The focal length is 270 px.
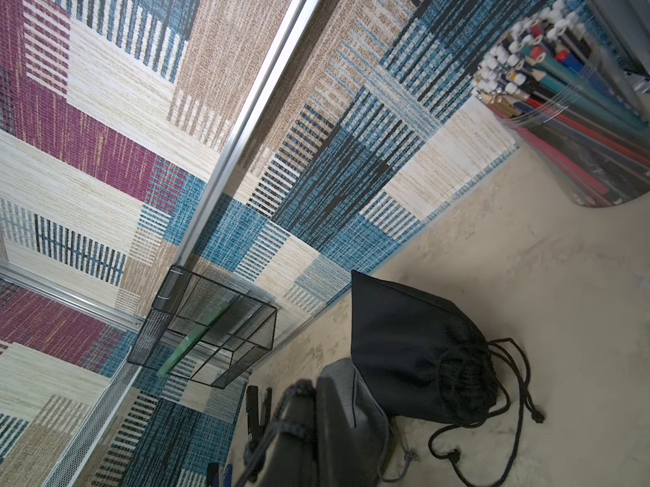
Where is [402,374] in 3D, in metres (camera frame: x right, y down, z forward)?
(0.098, 0.156, 0.354)

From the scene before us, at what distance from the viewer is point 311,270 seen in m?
0.71

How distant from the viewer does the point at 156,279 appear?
77.4 centimetres

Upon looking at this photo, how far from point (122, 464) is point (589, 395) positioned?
3.364ft

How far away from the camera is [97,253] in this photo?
71.9 centimetres

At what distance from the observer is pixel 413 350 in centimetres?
33.6

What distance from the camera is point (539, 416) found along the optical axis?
26.8 cm

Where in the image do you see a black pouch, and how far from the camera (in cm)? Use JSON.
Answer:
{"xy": [404, 345], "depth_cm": 34.3}

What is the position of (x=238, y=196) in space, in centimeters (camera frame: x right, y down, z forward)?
(-19.1, -9.6, 59.2)

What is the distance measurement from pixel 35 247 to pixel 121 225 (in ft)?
1.04

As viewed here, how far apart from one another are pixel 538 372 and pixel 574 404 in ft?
0.12

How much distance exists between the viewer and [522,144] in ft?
1.51

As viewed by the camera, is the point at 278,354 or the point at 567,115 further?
the point at 278,354

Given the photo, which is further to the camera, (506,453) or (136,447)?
(136,447)

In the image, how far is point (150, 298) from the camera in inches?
32.79

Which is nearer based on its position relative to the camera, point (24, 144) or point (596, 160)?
point (596, 160)

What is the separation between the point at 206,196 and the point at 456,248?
0.48 m

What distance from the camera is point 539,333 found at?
0.31 m
